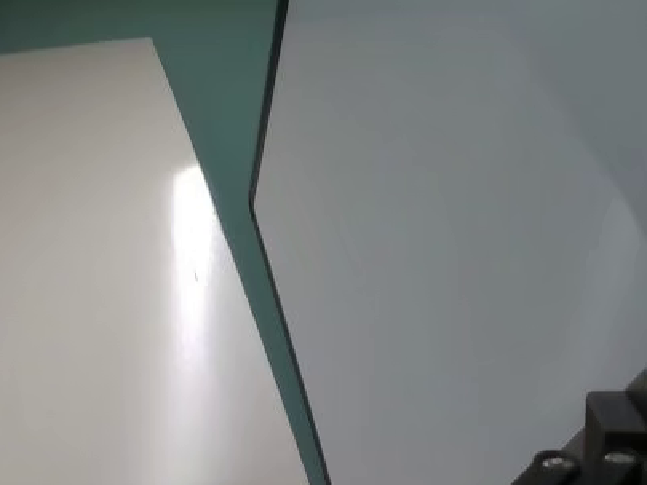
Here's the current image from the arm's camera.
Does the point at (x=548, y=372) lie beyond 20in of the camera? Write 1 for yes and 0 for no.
0
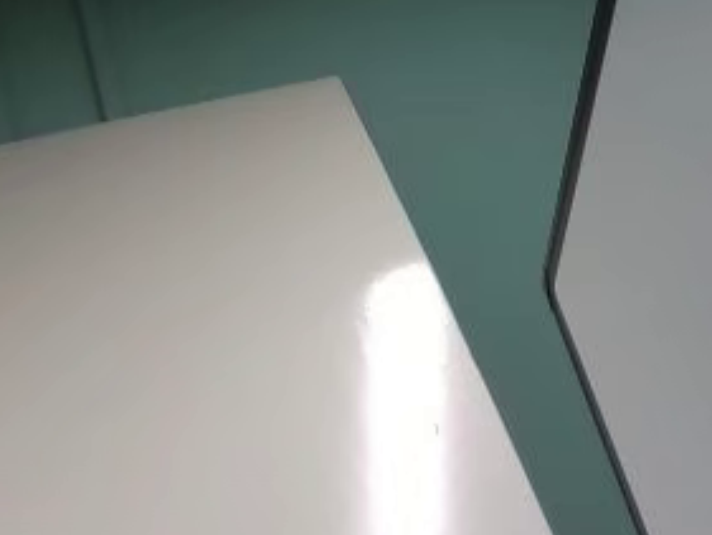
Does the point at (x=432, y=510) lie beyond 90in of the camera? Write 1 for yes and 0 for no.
0
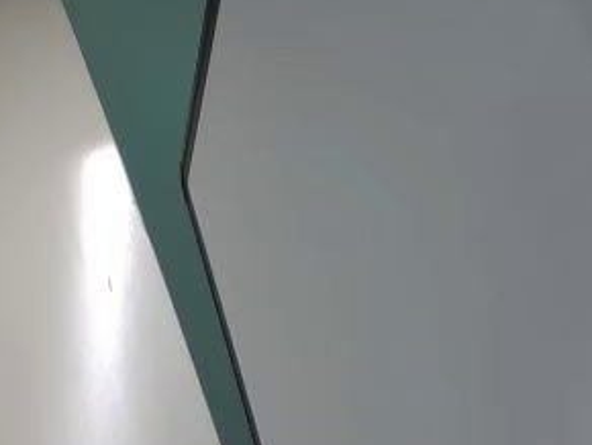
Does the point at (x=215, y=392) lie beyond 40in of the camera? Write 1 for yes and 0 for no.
1
